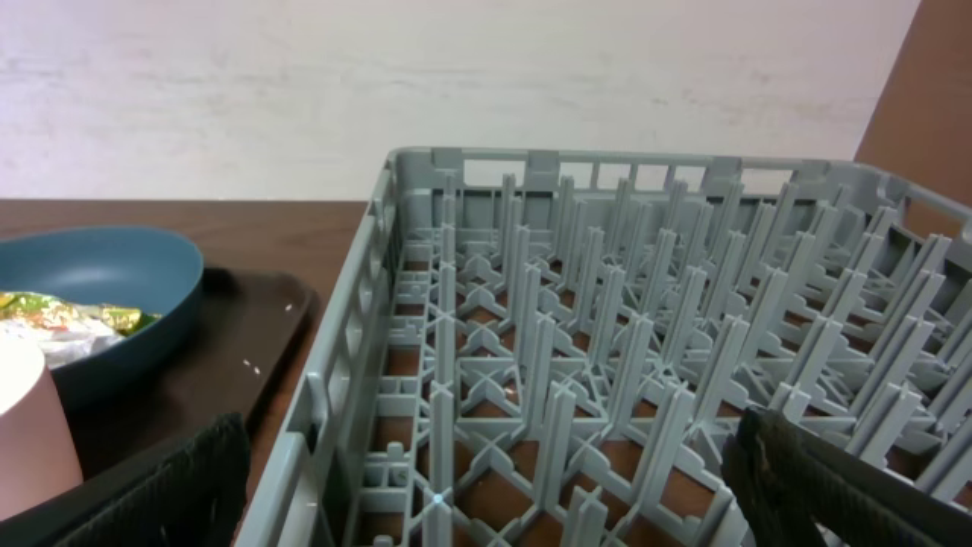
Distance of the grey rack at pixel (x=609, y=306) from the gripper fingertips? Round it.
24cm

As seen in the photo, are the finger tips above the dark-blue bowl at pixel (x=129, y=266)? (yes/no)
no

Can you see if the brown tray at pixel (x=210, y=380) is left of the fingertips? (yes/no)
yes

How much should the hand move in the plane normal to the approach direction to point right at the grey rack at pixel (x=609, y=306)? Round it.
right by 8cm / down by 8cm

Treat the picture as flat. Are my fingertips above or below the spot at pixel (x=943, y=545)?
above

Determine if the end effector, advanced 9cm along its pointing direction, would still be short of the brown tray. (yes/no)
yes

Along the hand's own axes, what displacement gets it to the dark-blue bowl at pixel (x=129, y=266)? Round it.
left by 30cm / down by 9cm / forward by 30cm

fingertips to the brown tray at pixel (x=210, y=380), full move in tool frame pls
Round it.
left by 19cm / down by 13cm / forward by 20cm

